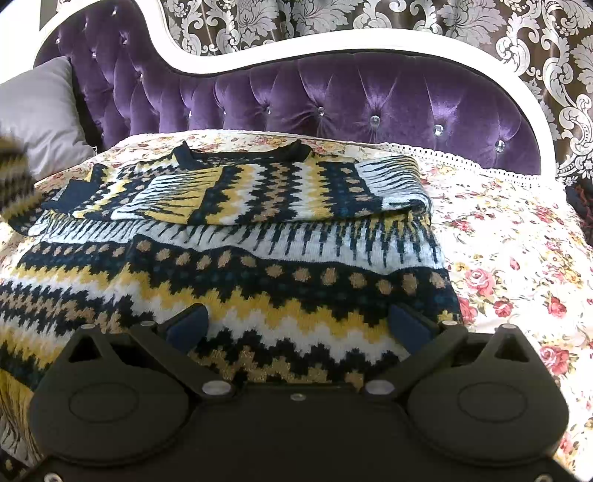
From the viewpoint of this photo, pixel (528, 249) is 18.0cm away.
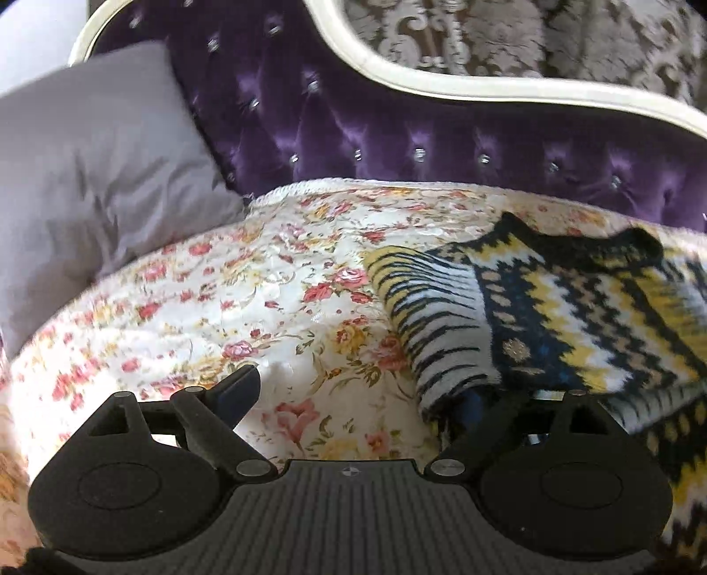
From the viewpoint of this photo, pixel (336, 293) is 22.9cm away.
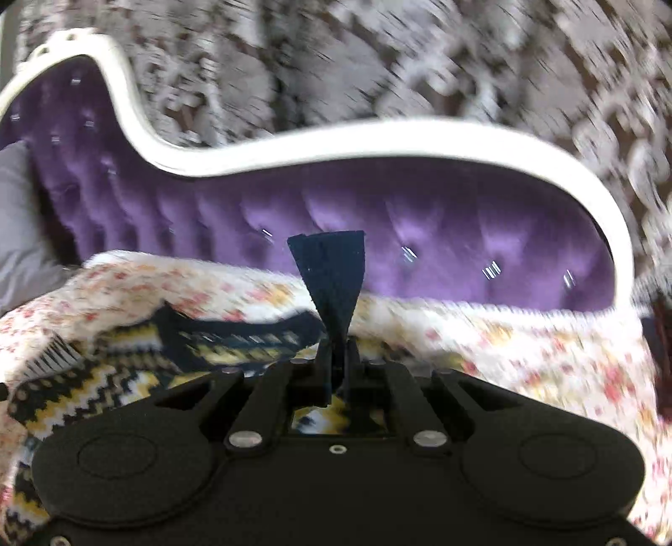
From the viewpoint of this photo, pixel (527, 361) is 25.5cm away.
